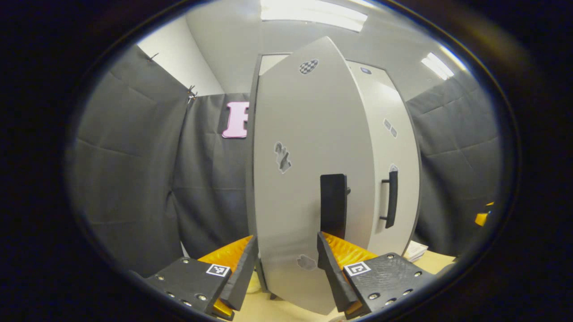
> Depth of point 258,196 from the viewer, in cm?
Approximately 32.0 cm
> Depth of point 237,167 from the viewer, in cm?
Approximately 84.6 cm
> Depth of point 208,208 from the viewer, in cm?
Approximately 74.0 cm
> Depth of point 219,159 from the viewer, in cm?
Approximately 84.1 cm
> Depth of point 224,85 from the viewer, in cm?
Approximately 246.6 cm
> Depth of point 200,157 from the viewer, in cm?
Approximately 81.6 cm
